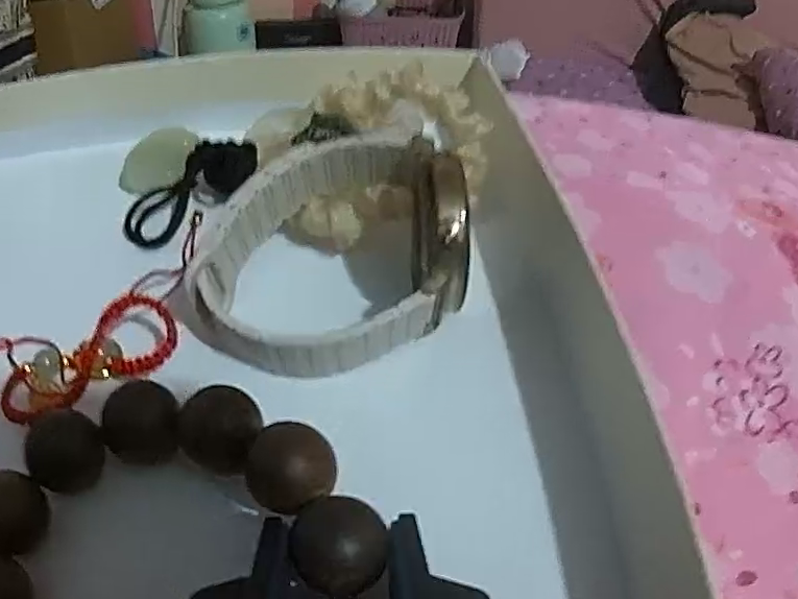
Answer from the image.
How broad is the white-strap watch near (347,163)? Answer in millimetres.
Approximately 70 mm

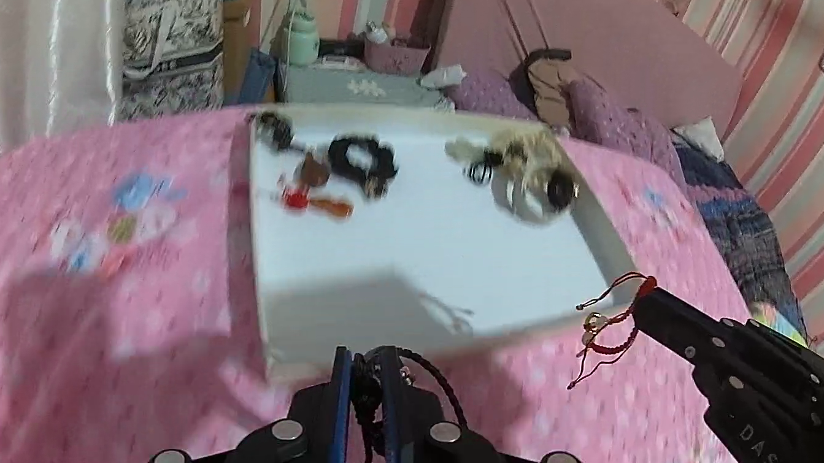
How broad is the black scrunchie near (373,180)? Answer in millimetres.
Approximately 62 mm

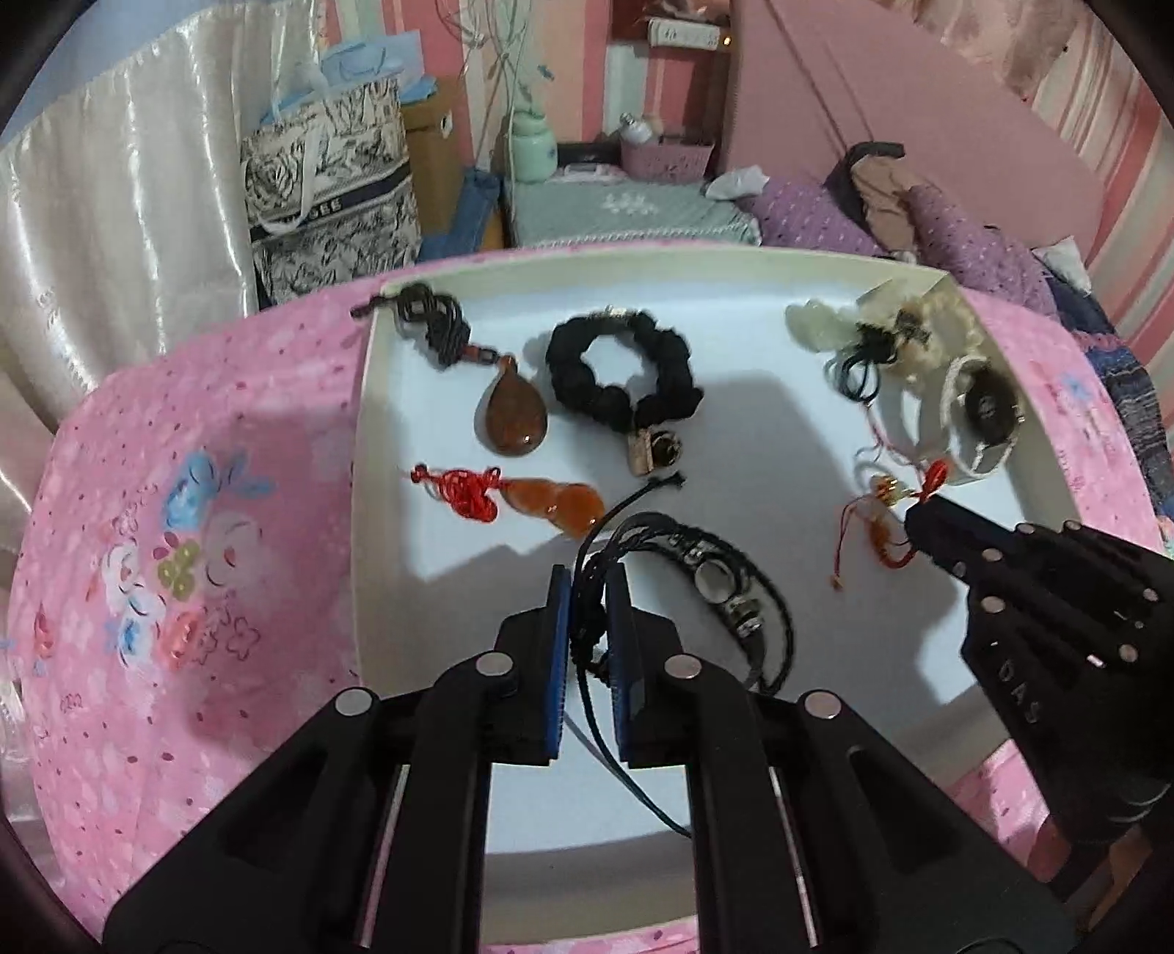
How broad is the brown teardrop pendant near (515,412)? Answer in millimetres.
Approximately 22 mm

